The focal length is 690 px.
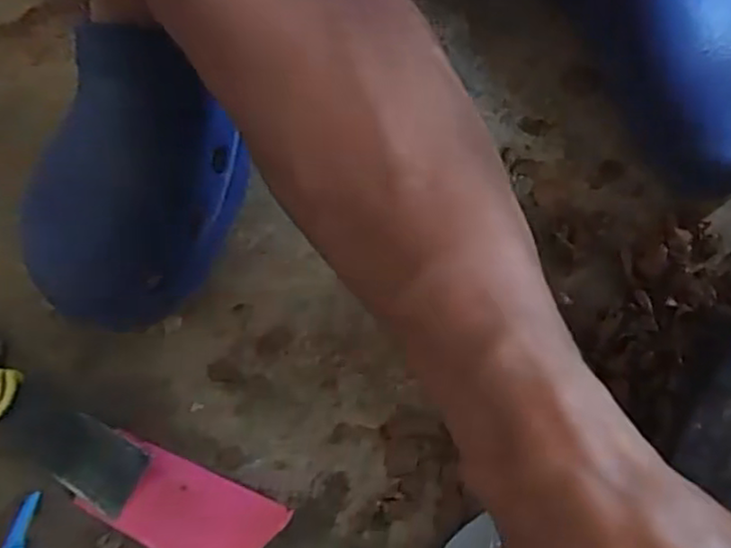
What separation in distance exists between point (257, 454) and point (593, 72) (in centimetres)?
30.0

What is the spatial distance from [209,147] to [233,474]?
179 mm

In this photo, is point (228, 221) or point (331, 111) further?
point (228, 221)

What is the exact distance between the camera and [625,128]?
0.406m

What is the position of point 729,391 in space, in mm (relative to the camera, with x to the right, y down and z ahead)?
(146, 46, 251)

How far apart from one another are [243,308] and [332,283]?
0.054 meters

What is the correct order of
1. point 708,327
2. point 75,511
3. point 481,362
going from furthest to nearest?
point 75,511 → point 708,327 → point 481,362

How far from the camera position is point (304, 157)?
23.8cm

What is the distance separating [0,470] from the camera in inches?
16.05

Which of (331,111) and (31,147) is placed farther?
(31,147)

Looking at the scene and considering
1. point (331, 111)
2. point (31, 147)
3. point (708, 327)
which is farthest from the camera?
point (31, 147)

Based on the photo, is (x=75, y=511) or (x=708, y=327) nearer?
(x=708, y=327)

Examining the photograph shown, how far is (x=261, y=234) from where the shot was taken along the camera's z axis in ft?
1.441

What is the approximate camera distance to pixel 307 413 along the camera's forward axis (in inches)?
15.27

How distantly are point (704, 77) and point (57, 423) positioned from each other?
1.309 feet

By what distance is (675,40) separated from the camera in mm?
375

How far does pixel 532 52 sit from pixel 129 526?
14.76 inches

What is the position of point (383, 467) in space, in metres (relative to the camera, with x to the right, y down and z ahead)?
(0.010, 0.104, 0.364)

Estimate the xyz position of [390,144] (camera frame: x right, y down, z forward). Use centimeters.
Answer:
(0.9, -3.9, 22.2)

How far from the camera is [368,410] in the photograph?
0.379m

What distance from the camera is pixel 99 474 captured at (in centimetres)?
38.4

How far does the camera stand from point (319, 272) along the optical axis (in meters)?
0.420

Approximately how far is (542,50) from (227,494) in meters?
0.336
